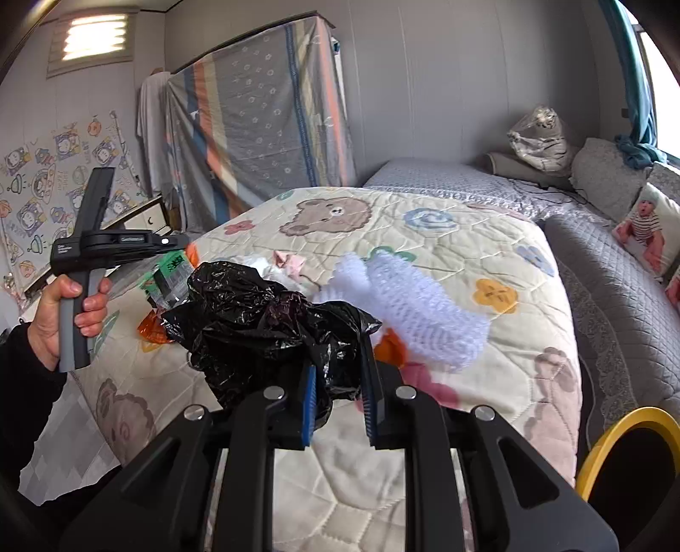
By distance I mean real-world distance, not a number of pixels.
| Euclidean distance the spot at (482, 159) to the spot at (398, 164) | 0.72 m |
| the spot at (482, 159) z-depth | 1.68 m |
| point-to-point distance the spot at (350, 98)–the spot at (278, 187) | 0.94 m |
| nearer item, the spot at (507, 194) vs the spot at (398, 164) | the spot at (507, 194) |
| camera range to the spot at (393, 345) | 0.21 m |
